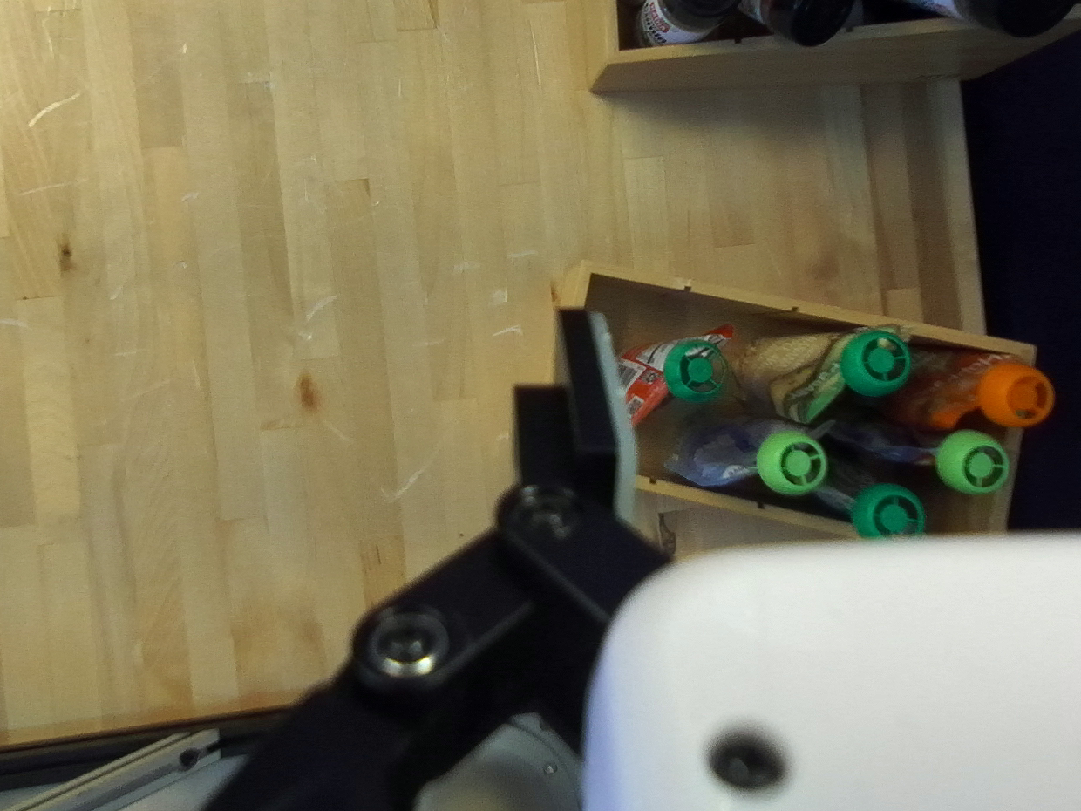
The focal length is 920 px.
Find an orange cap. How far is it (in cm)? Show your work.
Position in the image: (1016, 391)
Edge pixels: (1016, 362), (1016, 426)
Apparent size = 426 - 362 = 64 px
Actual size ≈ 3.2 cm
Distance = focal length × actual size / apparent size = 920 × 3.2 / 64 = 46.0 cm
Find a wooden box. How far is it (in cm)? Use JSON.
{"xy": [934, 47], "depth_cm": 54.6}
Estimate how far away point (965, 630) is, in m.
0.079
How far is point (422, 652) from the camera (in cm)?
10.1
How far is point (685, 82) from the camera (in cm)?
59.5
